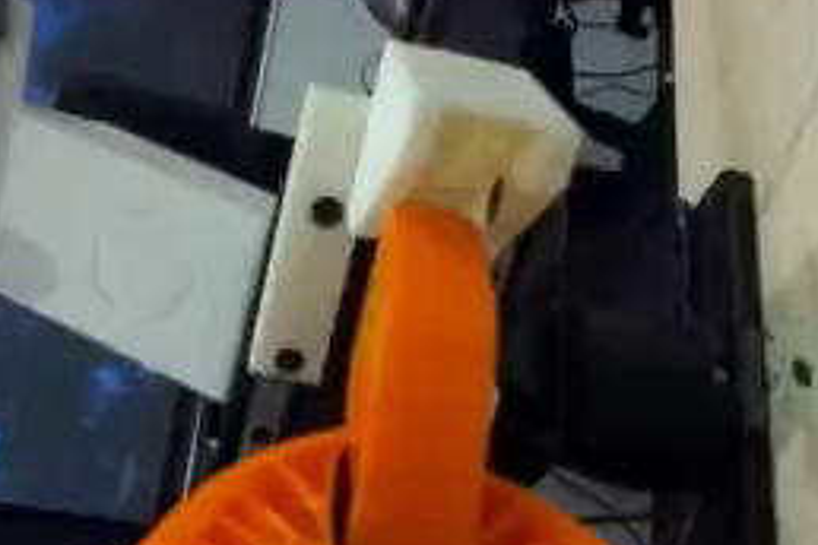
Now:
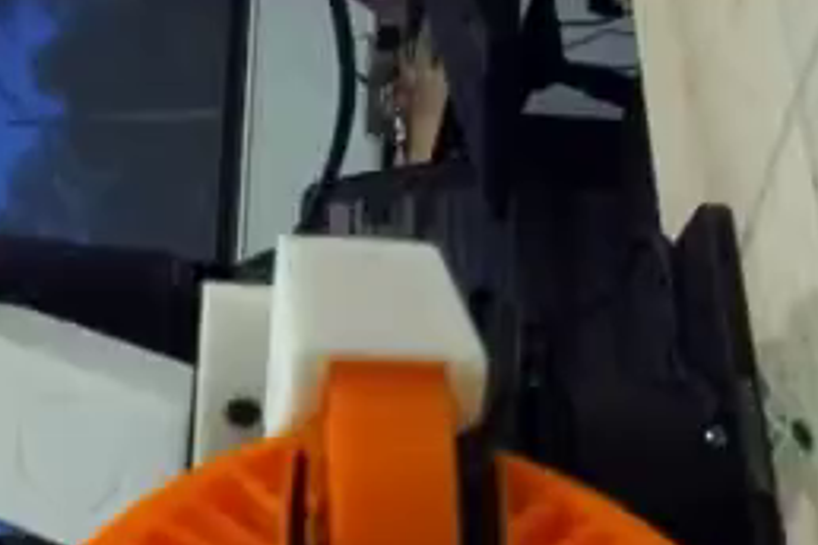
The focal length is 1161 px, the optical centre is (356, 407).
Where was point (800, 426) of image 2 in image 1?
[800, 364]
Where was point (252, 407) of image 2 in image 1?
[336, 205]
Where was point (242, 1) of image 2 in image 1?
[264, 9]
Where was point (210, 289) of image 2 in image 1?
[313, 96]
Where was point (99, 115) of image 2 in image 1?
hidden
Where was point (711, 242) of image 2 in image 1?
[730, 207]
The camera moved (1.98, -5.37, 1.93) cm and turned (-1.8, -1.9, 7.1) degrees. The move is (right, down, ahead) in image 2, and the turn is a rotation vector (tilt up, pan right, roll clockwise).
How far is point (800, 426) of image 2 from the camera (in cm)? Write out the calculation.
Same point in image 1: (800, 364)
Lens distortion: small
Without the rotation = (800, 364) rotated by (1.8, 1.9, -7.1) degrees = (835, 269)
Parallax in y = 269 - 426 = -157 px
Pixels from centre = 269 - 407 = -138 px
Depth = (focal length * move down - pixels from centre * move ahead) / parallax = (1161 * (-5.37) - (-138) * 1.93) / (-157) = (-6234.57 - (-266.34)) / (-157) = -5968.23 / (-157) = 38.0 cm
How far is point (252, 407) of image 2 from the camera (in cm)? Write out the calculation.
Same point in image 1: (336, 205)
Lens distortion: small
Without the rotation = (336, 205) rotated by (1.8, 1.9, -7.1) degrees = (347, 169)
Parallax in y = 169 - 407 = -238 px
Pixels from centre = 169 - 407 = -238 px
Depth = (focal length * move down - pixels from centre * move ahead) / parallax = (1161 * (-5.37) - (-238) * 1.93) / (-238) = (-6234.57 - (-459.34)) / (-238) = -5775.23 / (-238) = 24.3 cm
